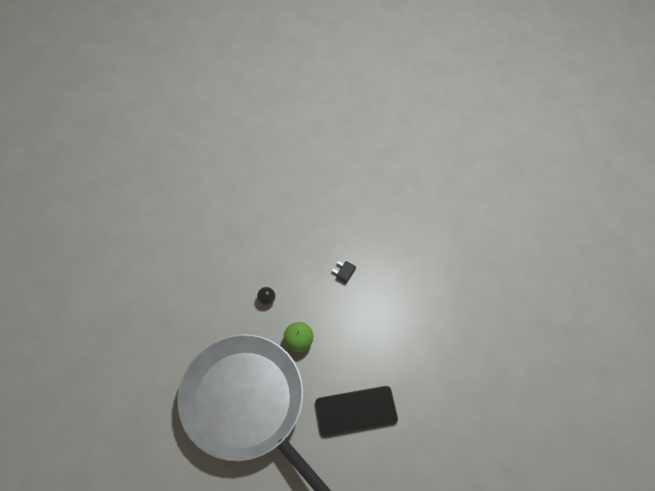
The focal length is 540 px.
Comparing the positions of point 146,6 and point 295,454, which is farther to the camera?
point 146,6

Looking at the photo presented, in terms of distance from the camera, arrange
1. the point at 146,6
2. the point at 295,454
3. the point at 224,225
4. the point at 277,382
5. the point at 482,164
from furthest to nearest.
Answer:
the point at 146,6
the point at 482,164
the point at 224,225
the point at 277,382
the point at 295,454

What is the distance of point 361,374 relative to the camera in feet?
3.653

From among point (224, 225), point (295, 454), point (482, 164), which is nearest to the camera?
point (295, 454)

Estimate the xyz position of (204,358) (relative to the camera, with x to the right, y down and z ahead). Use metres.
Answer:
(-0.247, 0.226, 1.086)

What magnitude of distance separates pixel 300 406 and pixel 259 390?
100 mm

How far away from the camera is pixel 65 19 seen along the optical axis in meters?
1.541

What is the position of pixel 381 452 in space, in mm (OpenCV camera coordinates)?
(105, 400, 1047)

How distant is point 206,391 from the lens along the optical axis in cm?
108.3

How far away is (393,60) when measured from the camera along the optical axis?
4.965 feet

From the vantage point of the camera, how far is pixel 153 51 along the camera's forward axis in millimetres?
1497

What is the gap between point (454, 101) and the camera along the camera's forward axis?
145.2 cm

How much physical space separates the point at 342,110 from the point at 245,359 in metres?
0.698

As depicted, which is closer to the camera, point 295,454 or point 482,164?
point 295,454

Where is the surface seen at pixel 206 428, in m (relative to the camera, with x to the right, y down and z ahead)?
(-0.235, 0.355, 1.052)

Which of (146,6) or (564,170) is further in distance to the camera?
(146,6)

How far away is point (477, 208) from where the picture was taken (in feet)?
4.278

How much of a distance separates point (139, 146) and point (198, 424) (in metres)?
0.700

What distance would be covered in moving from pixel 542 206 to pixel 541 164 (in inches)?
4.91

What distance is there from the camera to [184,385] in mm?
1054

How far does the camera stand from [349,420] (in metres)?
1.064

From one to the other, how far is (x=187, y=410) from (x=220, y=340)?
146 millimetres

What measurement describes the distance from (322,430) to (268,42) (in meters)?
1.060
